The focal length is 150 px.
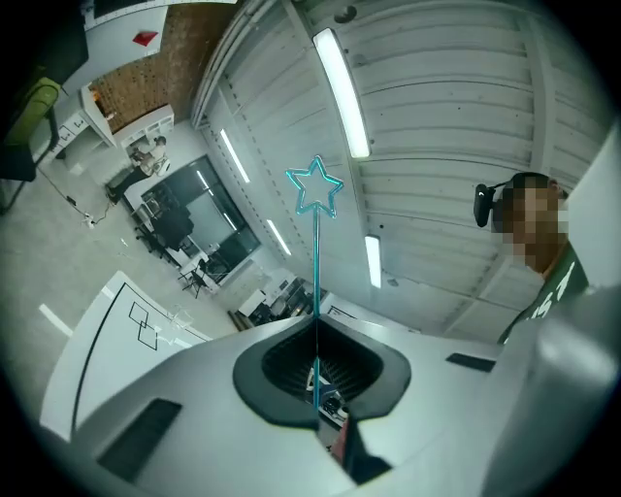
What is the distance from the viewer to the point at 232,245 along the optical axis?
489.9 cm

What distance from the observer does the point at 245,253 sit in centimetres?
534.2

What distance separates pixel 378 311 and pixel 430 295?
6.198 feet

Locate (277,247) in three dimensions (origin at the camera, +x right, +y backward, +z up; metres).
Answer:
(-1.452, -5.778, -0.056)

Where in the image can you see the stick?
[316,253]

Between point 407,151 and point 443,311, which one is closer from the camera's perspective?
point 407,151

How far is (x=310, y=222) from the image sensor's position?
321.2 cm

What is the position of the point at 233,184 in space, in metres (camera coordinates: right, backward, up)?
(-2.648, -4.310, 2.019)

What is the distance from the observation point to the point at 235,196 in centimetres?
448.1

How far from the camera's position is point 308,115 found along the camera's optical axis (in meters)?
1.571

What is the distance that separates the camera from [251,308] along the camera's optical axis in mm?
5007

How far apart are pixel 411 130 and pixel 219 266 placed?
5.876 m

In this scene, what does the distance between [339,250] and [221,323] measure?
11.124ft

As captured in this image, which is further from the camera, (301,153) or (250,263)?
(250,263)

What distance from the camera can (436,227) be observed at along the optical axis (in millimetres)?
1539

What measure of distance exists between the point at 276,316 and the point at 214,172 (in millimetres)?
6309

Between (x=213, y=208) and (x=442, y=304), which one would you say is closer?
(x=442, y=304)

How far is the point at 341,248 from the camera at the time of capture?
3136 mm
